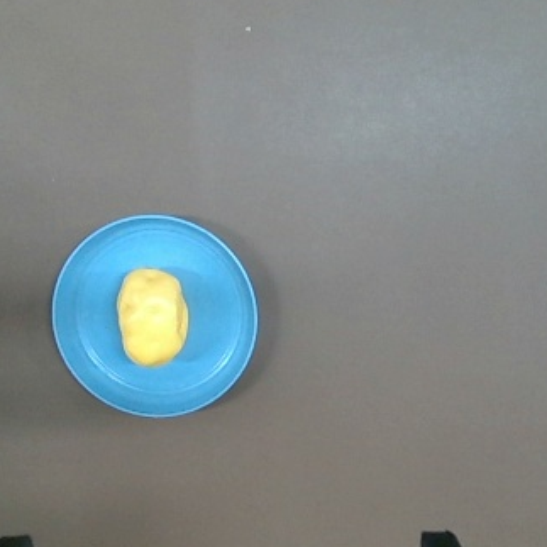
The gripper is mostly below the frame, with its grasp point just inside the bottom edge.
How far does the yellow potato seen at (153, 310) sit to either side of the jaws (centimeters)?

9.2 cm left.

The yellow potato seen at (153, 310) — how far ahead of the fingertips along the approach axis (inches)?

17.1 in.

